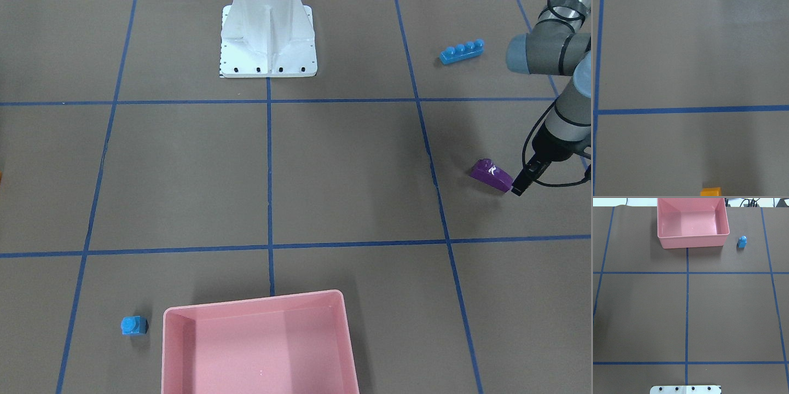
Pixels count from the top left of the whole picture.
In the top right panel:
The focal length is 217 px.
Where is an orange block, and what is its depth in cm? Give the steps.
Position in the image: (710, 193)
Edges: (700, 193), (721, 193)
Apparent size = 721 - 700 = 21 px
Real size ~ 3.5 cm
Distance = focal length * real size / apparent size = 217 * 3.5 / 21 = 36.2 cm
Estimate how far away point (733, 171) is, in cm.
38.0
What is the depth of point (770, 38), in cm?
39.4
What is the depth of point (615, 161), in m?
0.42
